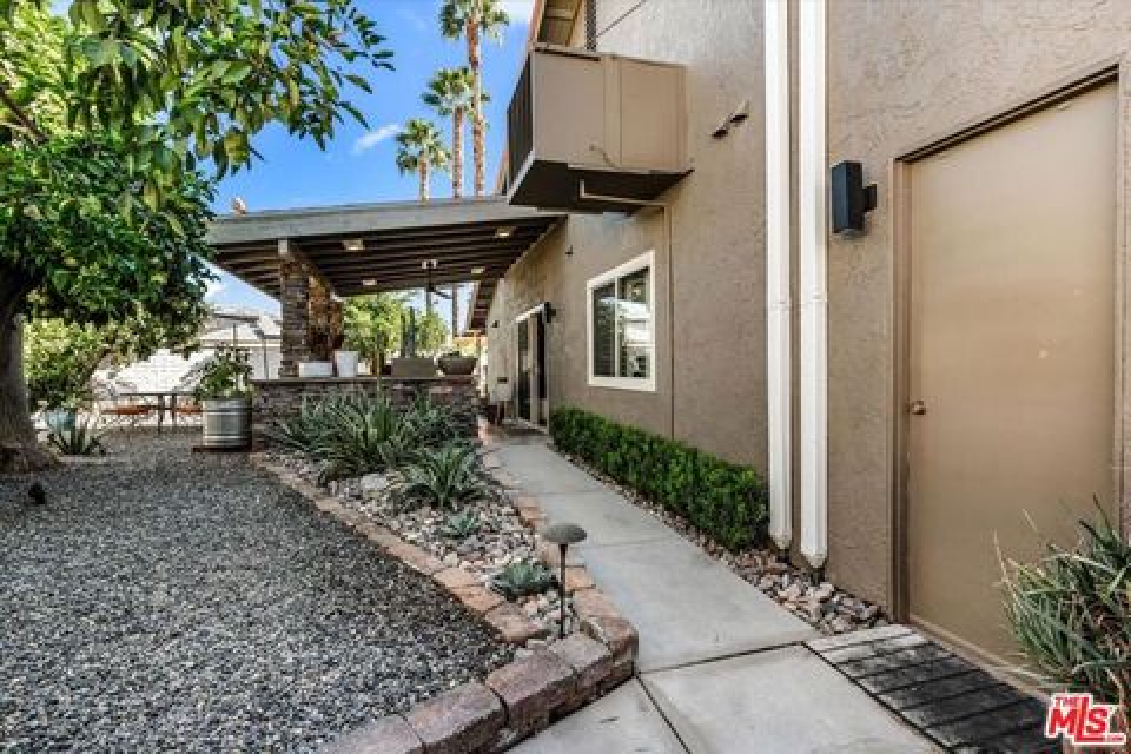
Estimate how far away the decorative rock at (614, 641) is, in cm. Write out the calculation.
Edges: (585, 617), (635, 662)
True size ~ 31.4 cm
Size in the image = sqrt((635 - 585)**2 + (662 - 617)**2) = 67 px
Focal length ~ 590 px
Distance = focal length * true size / size in the image = 590 * 31.4 / 67 = 276.5 cm
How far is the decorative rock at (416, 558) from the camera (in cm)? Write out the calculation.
Edges: (390, 545), (437, 571)
True size ~ 36.1 cm
Size in the image = sqrt((437 - 390)**2 + (571 - 545)**2) = 54 px
Distance = focal length * true size / size in the image = 590 * 36.1 / 54 = 394.4 cm
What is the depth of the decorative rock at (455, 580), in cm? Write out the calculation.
Edges: (433, 580), (473, 575)
True size ~ 24.1 cm
Size in the image = sqrt((473 - 433)**2 + (580 - 575)**2) = 40 px
Distance = focal length * true size / size in the image = 590 * 24.1 / 40 = 355.5 cm
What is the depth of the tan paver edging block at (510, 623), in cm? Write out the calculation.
Edges: (497, 606), (540, 639)
True size ~ 27.6 cm
Size in the image = sqrt((540 - 497)**2 + (639 - 606)**2) = 54 px
Distance = focal length * true size / size in the image = 590 * 27.6 / 54 = 301.6 cm
